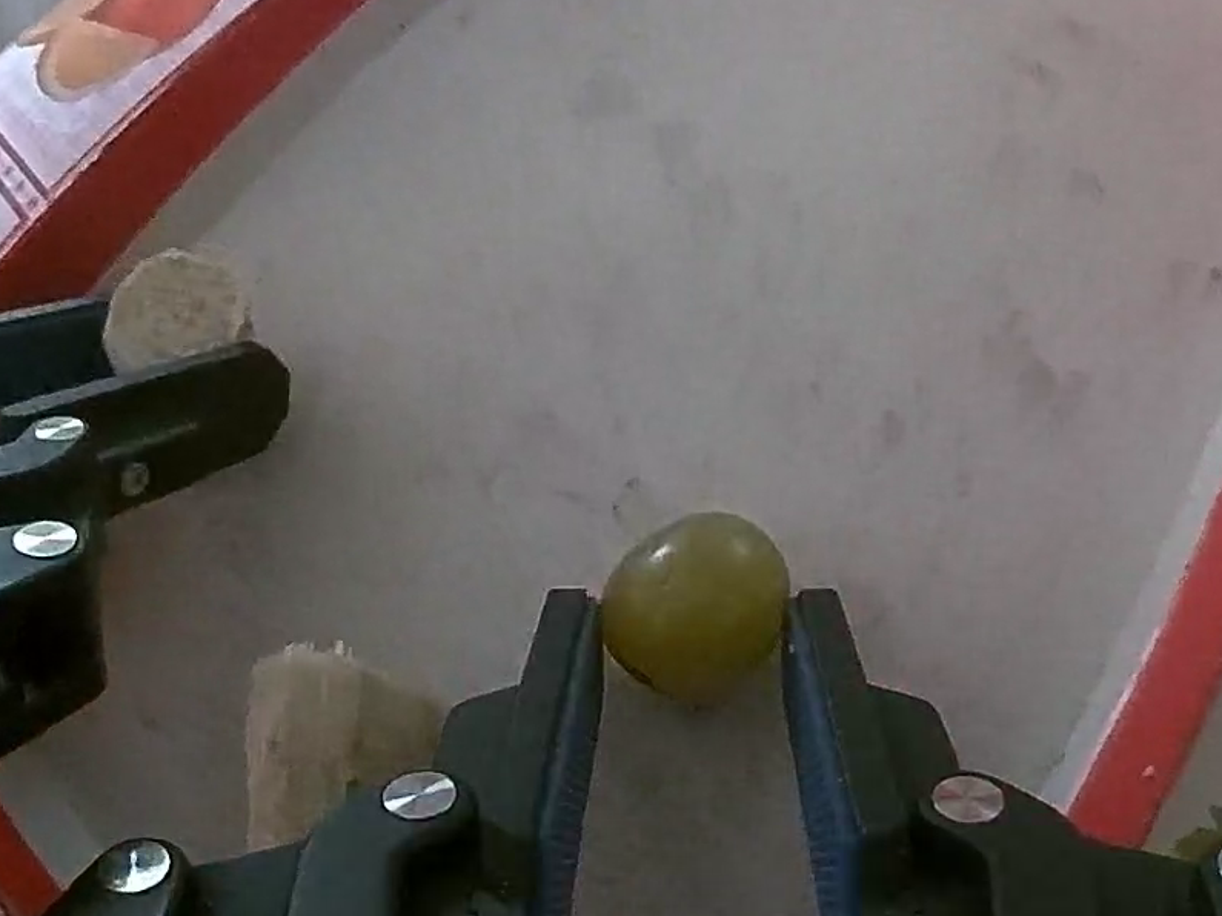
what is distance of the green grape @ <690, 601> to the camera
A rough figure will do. Around 12 cm.
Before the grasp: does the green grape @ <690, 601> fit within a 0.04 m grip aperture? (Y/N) Y.
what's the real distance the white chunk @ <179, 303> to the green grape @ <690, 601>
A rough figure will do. Around 10 cm.
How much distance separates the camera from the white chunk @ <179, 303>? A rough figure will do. Around 14 cm.
